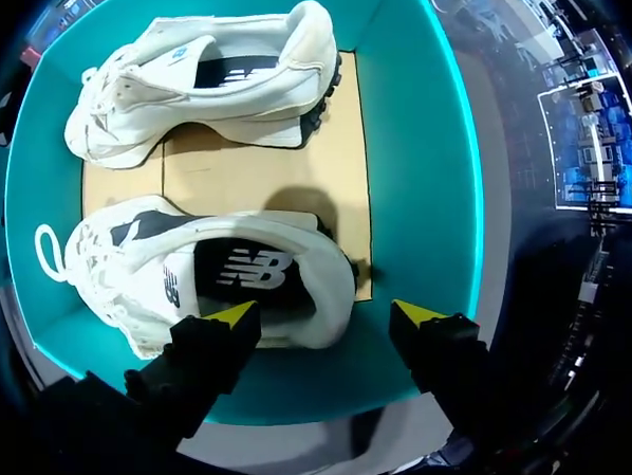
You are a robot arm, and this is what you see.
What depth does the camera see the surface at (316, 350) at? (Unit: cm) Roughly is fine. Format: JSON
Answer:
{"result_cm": 16}
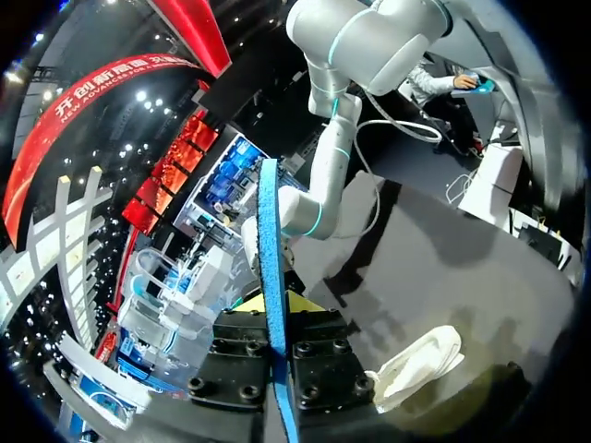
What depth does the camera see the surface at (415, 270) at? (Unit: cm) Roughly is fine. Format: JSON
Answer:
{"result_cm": 40}
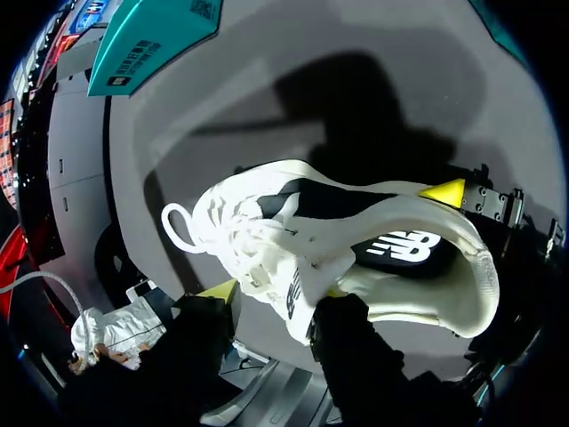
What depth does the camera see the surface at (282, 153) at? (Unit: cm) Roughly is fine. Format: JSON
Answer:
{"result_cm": 19}
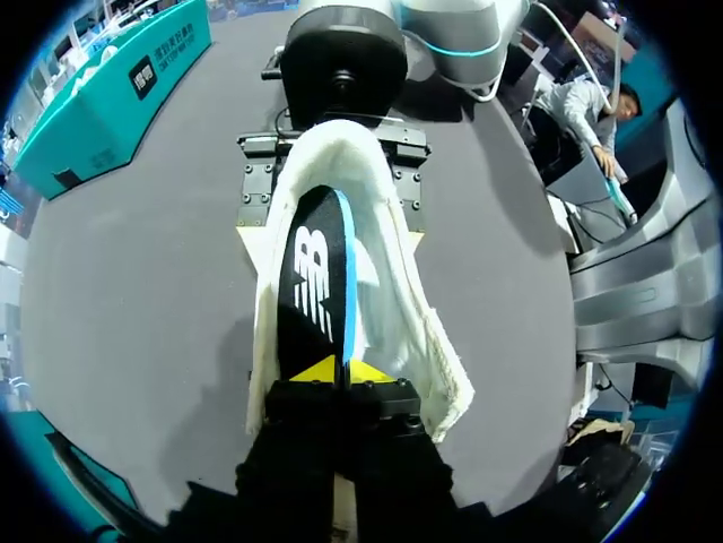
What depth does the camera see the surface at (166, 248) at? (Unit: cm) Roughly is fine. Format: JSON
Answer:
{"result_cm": 17}
